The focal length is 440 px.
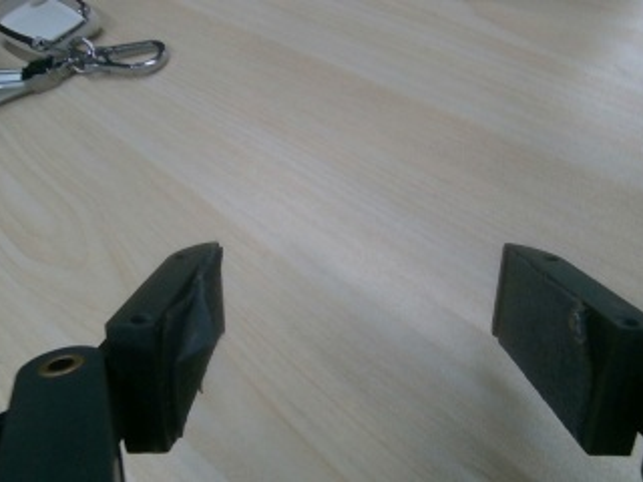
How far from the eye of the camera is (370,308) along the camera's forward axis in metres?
0.137

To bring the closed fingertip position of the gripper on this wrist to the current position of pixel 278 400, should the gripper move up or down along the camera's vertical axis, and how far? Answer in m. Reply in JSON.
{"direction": "down", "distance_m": 0.041}

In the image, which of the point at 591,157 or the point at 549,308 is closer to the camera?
the point at 549,308

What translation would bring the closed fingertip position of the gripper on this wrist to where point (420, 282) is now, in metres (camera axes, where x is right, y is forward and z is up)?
(0.023, 0.025, -0.006)

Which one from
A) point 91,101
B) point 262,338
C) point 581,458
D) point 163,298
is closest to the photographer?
point 163,298

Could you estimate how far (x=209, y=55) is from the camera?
213 millimetres

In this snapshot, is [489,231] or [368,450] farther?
[489,231]

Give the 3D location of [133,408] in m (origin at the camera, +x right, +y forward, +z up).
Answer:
(-0.029, 0.067, -0.026)

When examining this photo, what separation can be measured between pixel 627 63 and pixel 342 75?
0.354 feet

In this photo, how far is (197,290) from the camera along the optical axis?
8.1cm

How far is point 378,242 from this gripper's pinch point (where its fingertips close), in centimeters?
3.7

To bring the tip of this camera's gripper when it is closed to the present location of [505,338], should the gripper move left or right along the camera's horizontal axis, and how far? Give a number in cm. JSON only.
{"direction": "right", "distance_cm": 3.8}

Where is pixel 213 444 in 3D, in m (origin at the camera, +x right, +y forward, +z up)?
(-0.031, 0.127, -0.060)

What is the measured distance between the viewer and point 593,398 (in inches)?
2.74

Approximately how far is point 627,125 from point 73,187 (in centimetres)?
21.8

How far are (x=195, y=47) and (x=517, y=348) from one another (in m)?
0.204

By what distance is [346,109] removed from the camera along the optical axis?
0.178m

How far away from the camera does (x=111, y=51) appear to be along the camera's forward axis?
0.224m

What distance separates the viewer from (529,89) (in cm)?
16.4

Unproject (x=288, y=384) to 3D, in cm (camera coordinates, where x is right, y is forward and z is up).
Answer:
(-1.0, 13.1, -4.3)

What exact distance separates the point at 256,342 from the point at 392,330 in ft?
0.142

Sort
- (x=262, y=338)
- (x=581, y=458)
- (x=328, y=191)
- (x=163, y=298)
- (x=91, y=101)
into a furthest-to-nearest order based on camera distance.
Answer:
(x=91, y=101) → (x=328, y=191) → (x=262, y=338) → (x=581, y=458) → (x=163, y=298)

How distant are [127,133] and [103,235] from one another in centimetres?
5.4

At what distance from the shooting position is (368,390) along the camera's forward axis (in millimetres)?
126

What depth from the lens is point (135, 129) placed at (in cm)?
19.9

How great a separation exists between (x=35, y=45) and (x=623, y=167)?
11.09 inches
